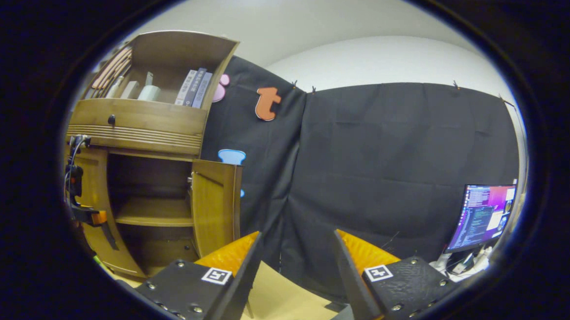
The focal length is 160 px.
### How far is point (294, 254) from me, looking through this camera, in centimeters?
101.2 cm.

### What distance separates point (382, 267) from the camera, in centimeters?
The camera is 5.5 cm from point (382, 267).

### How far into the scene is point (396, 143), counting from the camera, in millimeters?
Roughly 679 mm from the viewpoint.

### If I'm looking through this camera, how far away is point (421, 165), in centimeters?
Roughly 55.6 cm from the viewpoint.

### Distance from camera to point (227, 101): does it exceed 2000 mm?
no

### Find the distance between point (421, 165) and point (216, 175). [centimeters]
Estimated: 84.1 cm.

